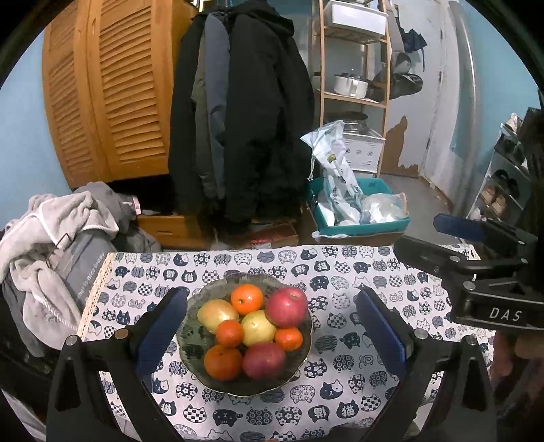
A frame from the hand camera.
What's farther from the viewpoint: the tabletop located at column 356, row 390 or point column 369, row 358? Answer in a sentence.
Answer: Of the tabletop located at column 356, row 390 and point column 369, row 358, the one farther from the camera is point column 369, row 358.
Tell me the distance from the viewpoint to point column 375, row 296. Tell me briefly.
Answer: The depth of point column 375, row 296 is 0.096m.
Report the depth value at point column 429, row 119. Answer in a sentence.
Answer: The distance from the camera to point column 429, row 119 is 1.273m.
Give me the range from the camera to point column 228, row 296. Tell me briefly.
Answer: Point column 228, row 296 appears at a camera distance of 0.425m.
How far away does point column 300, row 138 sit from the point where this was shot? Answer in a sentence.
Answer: In camera coordinates, point column 300, row 138 has a depth of 0.552m.
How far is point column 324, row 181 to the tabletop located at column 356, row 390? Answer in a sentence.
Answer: Point column 324, row 181 and the tabletop located at column 356, row 390 are 0.608m apart.
